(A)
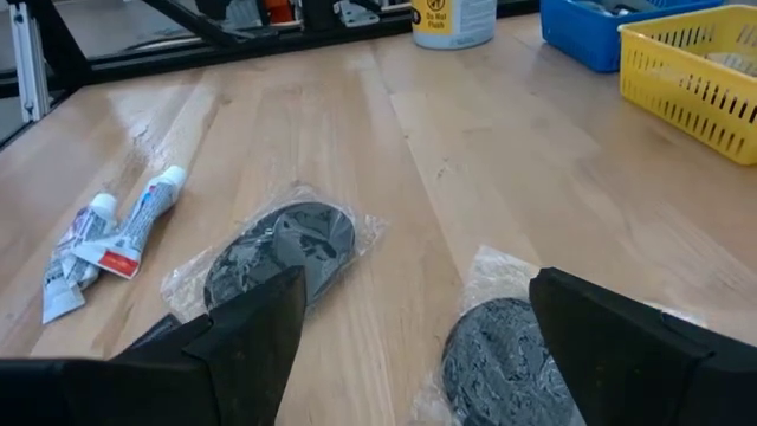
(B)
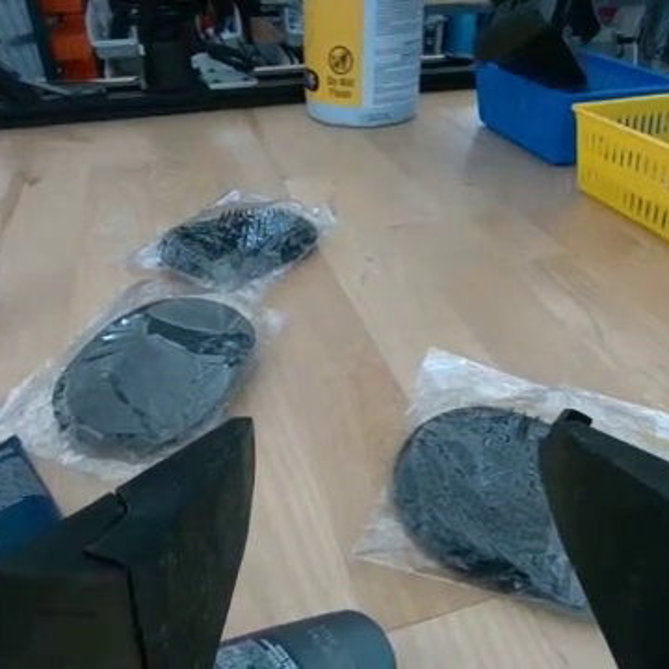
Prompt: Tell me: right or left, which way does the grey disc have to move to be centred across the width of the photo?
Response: right

